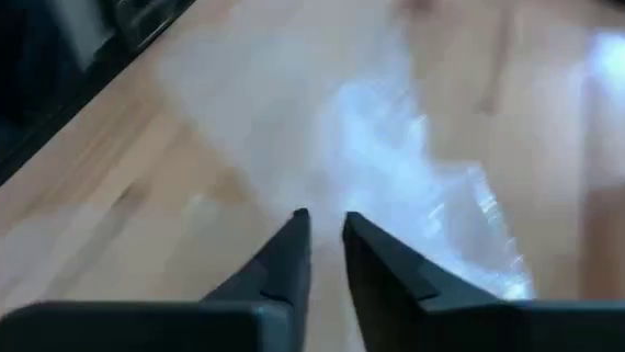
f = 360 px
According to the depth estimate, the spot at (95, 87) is 24.7 cm from the camera.
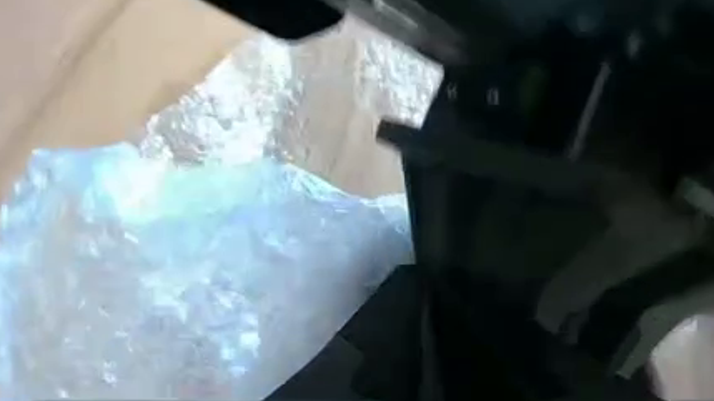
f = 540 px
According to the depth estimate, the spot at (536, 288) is 8.6 cm from the camera.
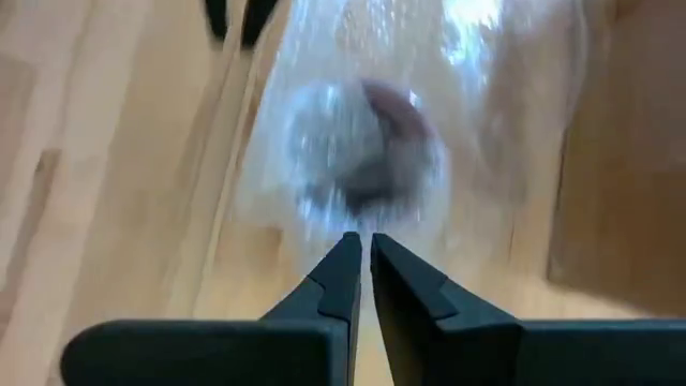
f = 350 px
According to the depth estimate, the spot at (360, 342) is 25.3 cm from the camera.
